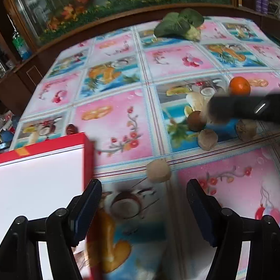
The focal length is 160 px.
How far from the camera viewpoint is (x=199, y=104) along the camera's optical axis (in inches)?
8.13

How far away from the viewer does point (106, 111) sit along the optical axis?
23.9 centimetres

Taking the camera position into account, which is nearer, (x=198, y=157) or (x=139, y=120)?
(x=198, y=157)

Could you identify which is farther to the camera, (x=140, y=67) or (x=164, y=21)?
(x=164, y=21)

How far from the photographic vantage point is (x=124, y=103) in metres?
0.24

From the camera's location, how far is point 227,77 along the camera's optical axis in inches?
8.92

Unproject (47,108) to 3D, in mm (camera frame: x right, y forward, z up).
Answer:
(-200, 289, 68)

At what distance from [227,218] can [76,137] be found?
0.18 metres

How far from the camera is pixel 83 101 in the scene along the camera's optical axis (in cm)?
27.1

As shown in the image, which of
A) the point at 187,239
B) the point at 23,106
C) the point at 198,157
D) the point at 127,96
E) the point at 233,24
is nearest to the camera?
the point at 187,239

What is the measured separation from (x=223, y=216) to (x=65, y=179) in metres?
0.18

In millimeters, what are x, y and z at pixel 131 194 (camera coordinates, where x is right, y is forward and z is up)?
(-9, 158, -58)

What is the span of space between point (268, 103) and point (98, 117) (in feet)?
0.73

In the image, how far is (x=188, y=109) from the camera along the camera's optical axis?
20.6 cm

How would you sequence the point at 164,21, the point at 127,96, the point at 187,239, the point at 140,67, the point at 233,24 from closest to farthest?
the point at 187,239 → the point at 127,96 → the point at 140,67 → the point at 164,21 → the point at 233,24

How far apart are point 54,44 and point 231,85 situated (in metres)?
1.34

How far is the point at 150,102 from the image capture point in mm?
229

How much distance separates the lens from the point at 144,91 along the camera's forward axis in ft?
0.81

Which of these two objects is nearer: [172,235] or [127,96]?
[172,235]

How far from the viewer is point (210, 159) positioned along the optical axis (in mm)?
160

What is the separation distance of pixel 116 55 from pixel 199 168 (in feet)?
1.13

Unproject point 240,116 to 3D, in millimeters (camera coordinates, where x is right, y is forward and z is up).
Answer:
(62, 80, 15)

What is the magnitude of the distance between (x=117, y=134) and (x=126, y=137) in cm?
1.5
